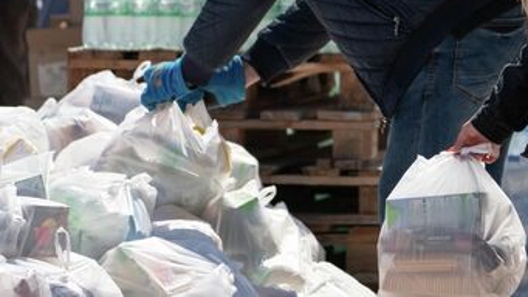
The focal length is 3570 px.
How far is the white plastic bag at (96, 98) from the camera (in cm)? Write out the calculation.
Endpoints: (60, 102), (141, 86)
True span ≈ 25.0 cm
Apparent span = √((141 − 60)² + (102 − 86)²) = 83 px
Distance = focal length × true span ÷ apparent span = 3570 × 25.0 ÷ 83 = 1075.3 cm
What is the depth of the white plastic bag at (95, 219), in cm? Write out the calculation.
Endpoints: (47, 194), (157, 194)
True span ≈ 27.9 cm
Apparent span = 157 − 47 = 110 px
Distance = focal length × true span ÷ apparent span = 3570 × 27.9 ÷ 110 = 905.5 cm
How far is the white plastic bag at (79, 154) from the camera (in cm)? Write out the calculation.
Endpoints: (53, 162), (111, 140)
True span ≈ 17.4 cm
Apparent span = √((111 − 53)² + (162 − 140)²) = 62 px
Distance = focal length × true span ÷ apparent span = 3570 × 17.4 ÷ 62 = 1001.9 cm
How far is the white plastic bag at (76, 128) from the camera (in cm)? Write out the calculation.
Endpoints: (50, 149), (113, 122)
True span ≈ 19.7 cm
Apparent span = √((113 − 50)² + (149 − 122)²) = 69 px
Distance = focal length × true span ÷ apparent span = 3570 × 19.7 ÷ 69 = 1019.3 cm
